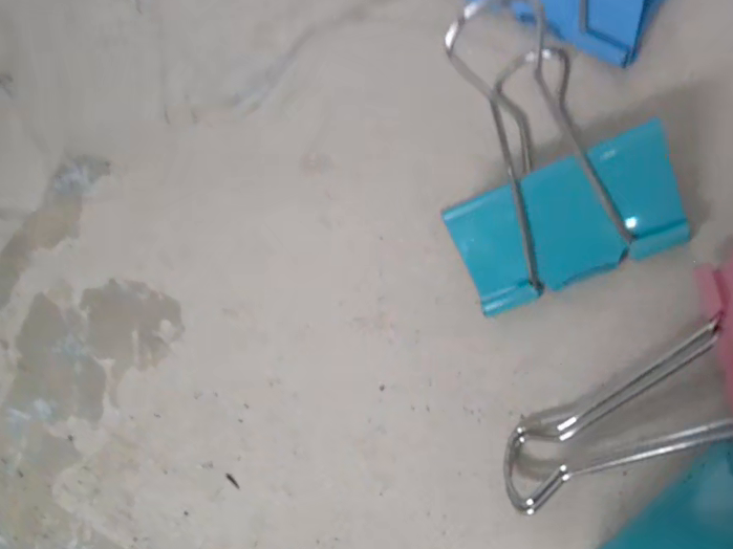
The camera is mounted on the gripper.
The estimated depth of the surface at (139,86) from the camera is 25.0 cm.
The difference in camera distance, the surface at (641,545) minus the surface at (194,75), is -11.4 cm.
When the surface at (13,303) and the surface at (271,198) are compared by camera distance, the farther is the surface at (13,303).
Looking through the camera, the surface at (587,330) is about 16.2 cm away.
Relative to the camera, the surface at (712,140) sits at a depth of 15.9 cm.
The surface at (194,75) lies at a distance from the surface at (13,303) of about 8.8 cm.
